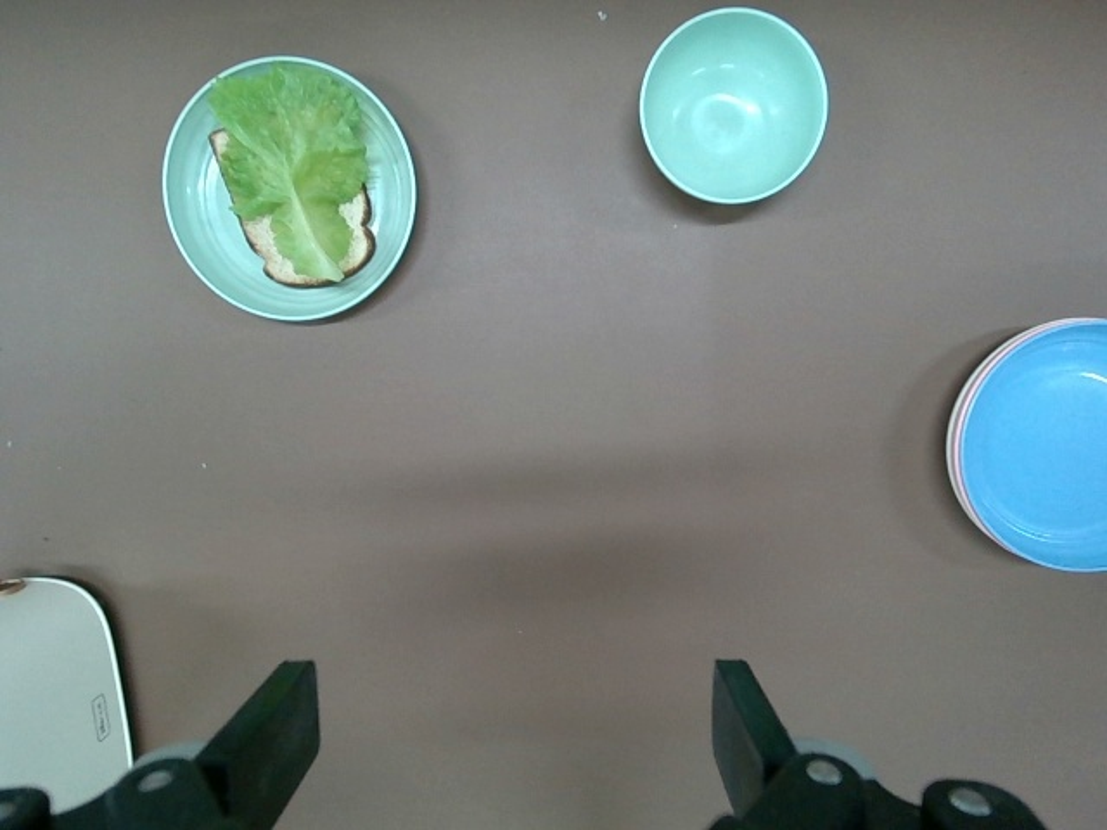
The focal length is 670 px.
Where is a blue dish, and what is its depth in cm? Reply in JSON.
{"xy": [1035, 422], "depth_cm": 54.4}
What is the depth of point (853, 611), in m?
0.577
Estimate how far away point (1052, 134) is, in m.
0.524
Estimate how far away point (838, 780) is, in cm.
10.1
